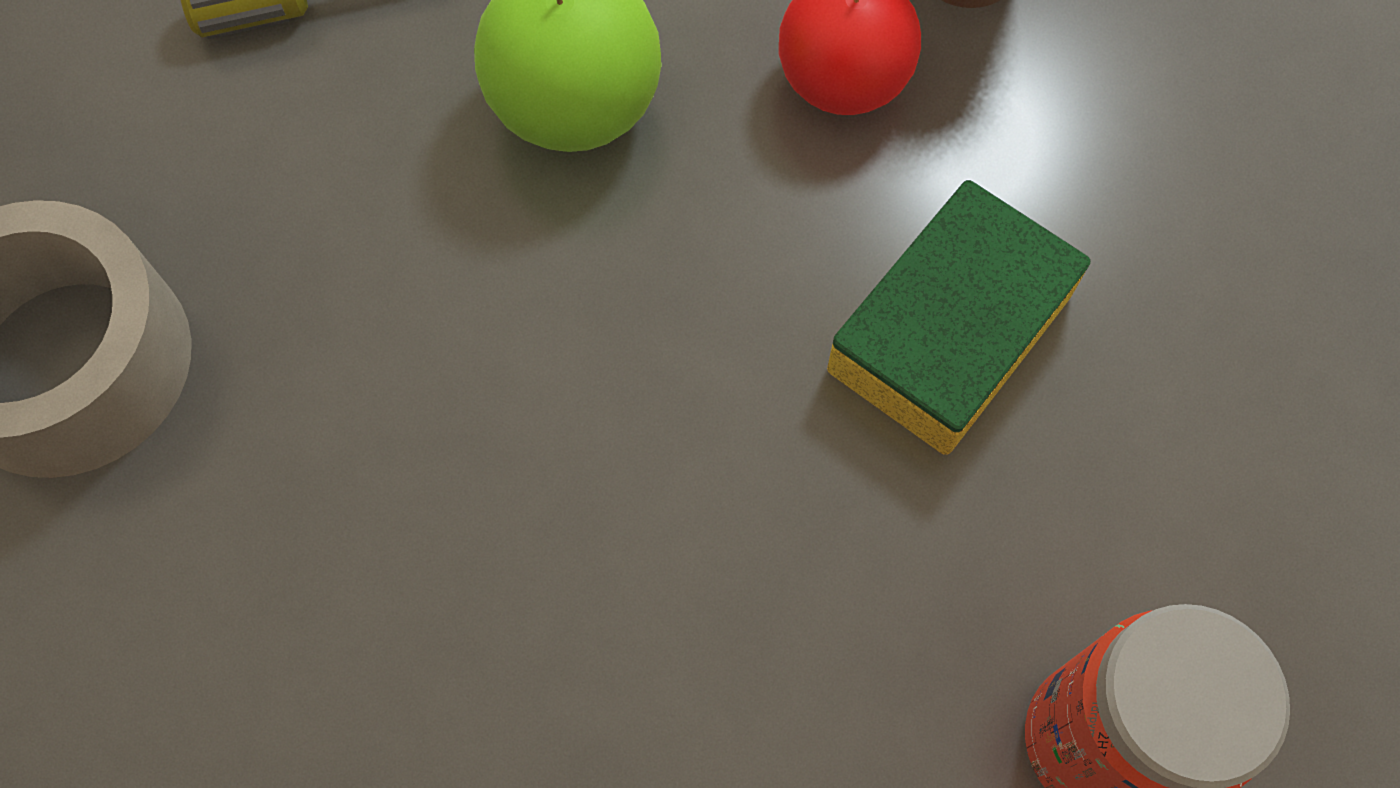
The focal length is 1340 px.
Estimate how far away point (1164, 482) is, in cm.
55.8
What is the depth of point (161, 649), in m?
0.533
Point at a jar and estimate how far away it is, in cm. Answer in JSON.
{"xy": [1161, 706], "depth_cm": 41.5}
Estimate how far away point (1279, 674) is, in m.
0.418
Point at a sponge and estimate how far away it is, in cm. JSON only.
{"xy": [956, 315], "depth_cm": 55.1}
